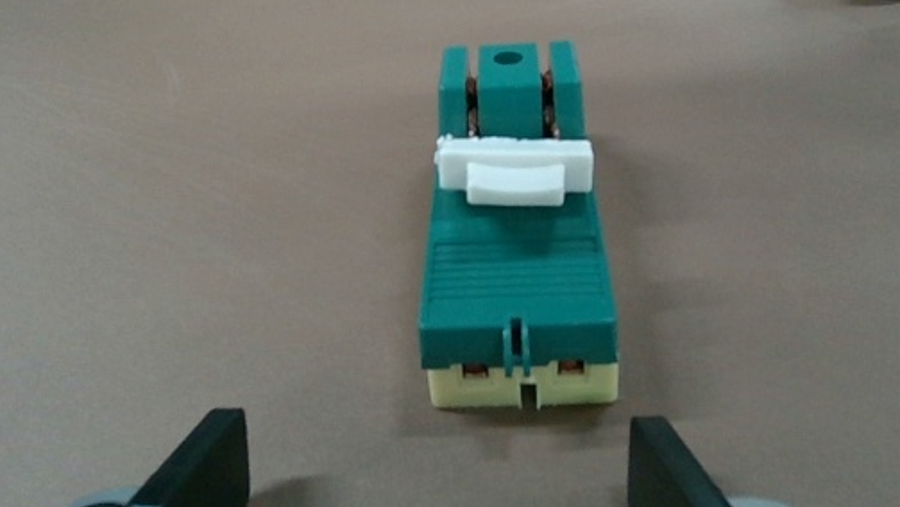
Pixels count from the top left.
How far does the TCP still need to travel forward to reach the level of the switch at pixel (517,239)? No need to be exact. Spell it out.
Answer:
Nine millimetres.
Looking at the image, is the switch at pixel (517,239) situated on the gripper's left or right?
Answer:
Right.
Looking through the gripper camera, what's the vertical distance between the gripper's aim line and the switch at pixel (517,239)? No need to be exact. Spell it out.
Answer:
Up: fifty millimetres.
